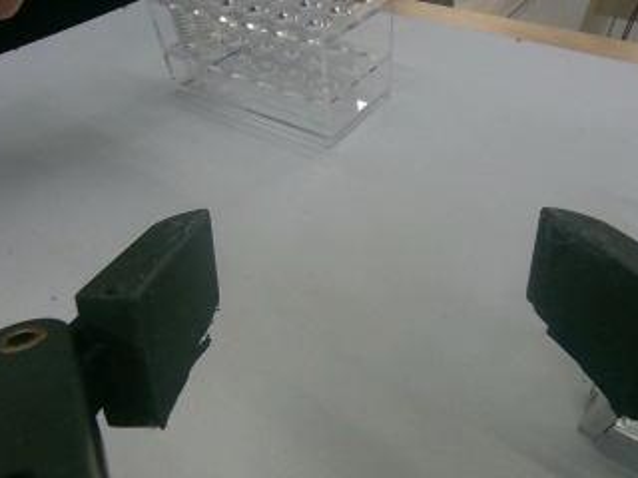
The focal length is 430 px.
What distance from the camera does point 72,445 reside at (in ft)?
0.163

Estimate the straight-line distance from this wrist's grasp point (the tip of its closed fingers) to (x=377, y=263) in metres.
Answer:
0.109

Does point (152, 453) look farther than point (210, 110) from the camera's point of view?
No

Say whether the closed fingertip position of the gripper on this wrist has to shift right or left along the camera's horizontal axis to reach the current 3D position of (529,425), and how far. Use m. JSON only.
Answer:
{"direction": "right", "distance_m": 0.066}

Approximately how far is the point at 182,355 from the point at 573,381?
0.161m

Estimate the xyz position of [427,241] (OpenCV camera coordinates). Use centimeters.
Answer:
(5.8, 0.2, 22.7)

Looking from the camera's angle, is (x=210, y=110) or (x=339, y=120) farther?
(x=210, y=110)

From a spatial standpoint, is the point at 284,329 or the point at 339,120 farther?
the point at 339,120

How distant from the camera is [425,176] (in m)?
0.264

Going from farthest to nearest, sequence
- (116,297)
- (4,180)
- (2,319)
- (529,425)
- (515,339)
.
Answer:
(4,180) → (2,319) → (515,339) → (529,425) → (116,297)

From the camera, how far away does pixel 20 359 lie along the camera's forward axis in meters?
0.063

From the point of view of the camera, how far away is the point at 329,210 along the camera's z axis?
0.249m

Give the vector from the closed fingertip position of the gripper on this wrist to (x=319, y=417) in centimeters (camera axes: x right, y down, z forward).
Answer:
(-1.4, 6.3, 5.7)

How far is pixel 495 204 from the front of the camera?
0.243 meters

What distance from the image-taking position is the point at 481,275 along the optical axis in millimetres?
210

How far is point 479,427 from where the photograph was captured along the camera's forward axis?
0.532 ft

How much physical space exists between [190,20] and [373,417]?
0.277m

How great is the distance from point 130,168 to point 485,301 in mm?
231

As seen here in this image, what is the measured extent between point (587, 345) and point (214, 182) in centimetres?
23.2

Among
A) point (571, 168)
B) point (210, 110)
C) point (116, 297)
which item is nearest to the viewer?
point (116, 297)

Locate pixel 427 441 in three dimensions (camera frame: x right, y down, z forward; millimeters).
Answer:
(41, 76, 160)

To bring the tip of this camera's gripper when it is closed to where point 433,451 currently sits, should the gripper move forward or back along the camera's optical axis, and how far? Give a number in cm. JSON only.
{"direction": "forward", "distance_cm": 4.6}

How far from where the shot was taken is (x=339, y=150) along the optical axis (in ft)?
0.943

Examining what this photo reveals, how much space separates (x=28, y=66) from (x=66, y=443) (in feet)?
1.488

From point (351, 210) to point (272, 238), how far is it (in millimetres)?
48

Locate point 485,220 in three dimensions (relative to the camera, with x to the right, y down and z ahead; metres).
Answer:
(0.093, -0.011, 0.236)

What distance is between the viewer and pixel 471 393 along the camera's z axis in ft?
0.561
